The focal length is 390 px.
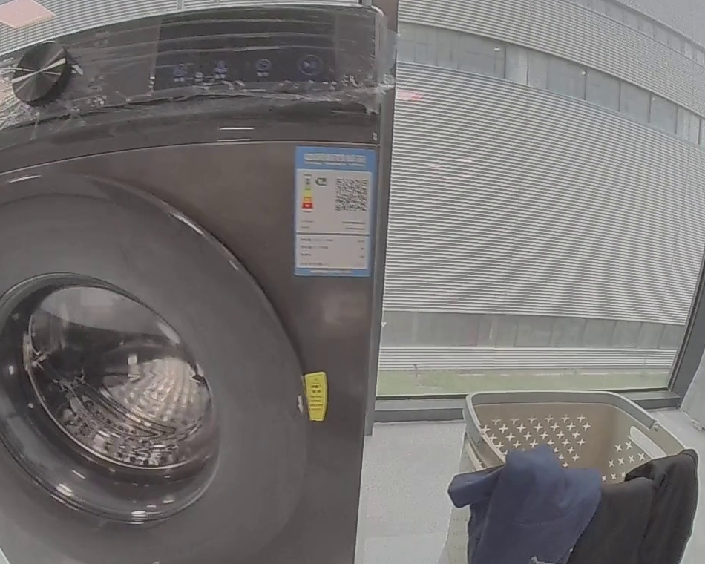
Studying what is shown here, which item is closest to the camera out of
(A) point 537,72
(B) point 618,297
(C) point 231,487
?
(C) point 231,487

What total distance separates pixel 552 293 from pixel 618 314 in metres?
0.346

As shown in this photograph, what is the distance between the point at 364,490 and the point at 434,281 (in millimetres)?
658

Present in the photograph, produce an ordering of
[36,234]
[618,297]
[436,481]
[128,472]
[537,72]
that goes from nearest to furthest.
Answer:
[36,234] < [128,472] < [436,481] < [537,72] < [618,297]

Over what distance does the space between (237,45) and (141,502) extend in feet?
1.609

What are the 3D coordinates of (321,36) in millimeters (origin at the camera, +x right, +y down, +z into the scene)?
(-23, -204, 304)

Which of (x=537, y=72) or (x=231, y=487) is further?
(x=537, y=72)

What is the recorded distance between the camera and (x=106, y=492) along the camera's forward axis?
384 mm

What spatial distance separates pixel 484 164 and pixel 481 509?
38.77 inches

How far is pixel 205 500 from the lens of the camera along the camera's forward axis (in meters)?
0.357

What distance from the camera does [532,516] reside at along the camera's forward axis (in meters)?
0.399

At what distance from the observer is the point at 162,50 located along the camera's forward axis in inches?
11.45

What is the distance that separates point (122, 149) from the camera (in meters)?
0.302

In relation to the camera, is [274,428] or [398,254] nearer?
[274,428]

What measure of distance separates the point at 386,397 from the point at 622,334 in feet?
3.250

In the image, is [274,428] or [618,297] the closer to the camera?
[274,428]

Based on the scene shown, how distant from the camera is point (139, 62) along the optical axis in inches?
11.39

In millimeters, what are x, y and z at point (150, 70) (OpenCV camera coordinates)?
(-162, -184, 291)

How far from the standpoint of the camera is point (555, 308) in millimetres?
1287

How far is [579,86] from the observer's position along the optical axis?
113.9 cm

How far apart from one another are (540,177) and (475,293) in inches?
16.94

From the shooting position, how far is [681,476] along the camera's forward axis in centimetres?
43.7

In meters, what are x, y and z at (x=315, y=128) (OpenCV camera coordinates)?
(-0.029, -0.128, 0.320)
